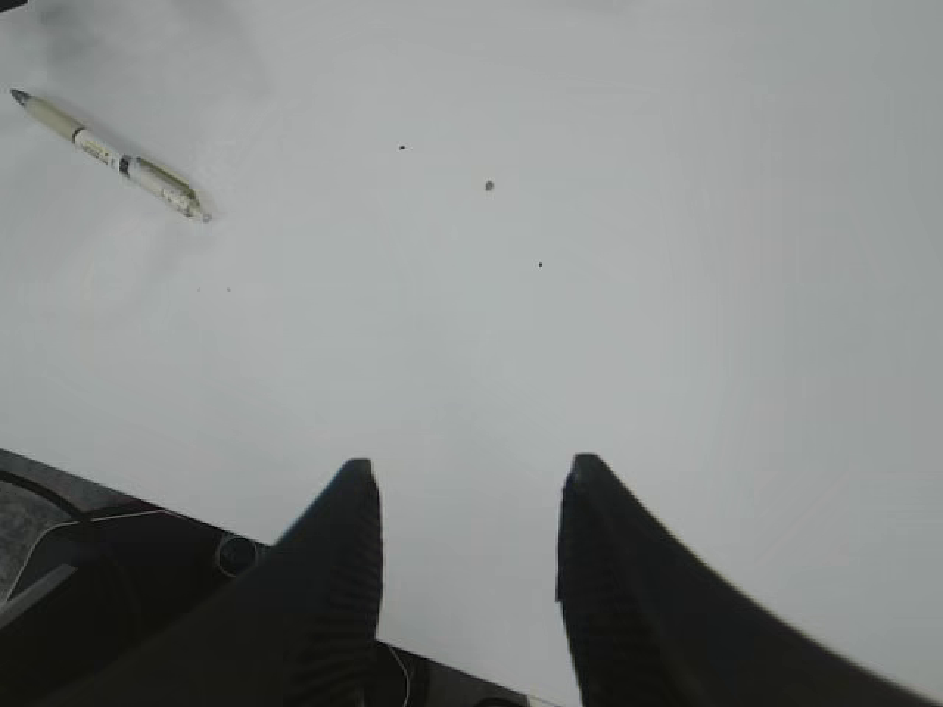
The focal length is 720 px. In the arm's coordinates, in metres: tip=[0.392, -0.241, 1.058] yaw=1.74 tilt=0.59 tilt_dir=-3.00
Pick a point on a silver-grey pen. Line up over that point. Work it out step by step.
Silver-grey pen: at (165, 184)
Where the gripper would land: (451, 454)
Offset right in the picture ≈ -0.164 m
Offset up in the picture ≈ 0.157 m
Picture right, in the arm's axes = (cos(yaw), sin(yaw)) = (cos(1.74), sin(1.74)) = (-0.168, 0.986)
Picture up, in the arm's axes = (-sin(yaw), cos(yaw)) = (-0.986, -0.168)
Move = offset right × picture right + offset up × picture up = -0.164 × (-0.168, 0.986) + 0.157 × (-0.986, -0.168) = (-0.127, -0.188) m
New position = tip + move = (0.392, -0.241) + (-0.127, -0.188) = (0.265, -0.429) m
Distance to move = √((-0.127)² + (-0.188)²) = 0.227 m
Lined up before the move (within 0.02 m)? 0.227 ≥ 0.02, so no
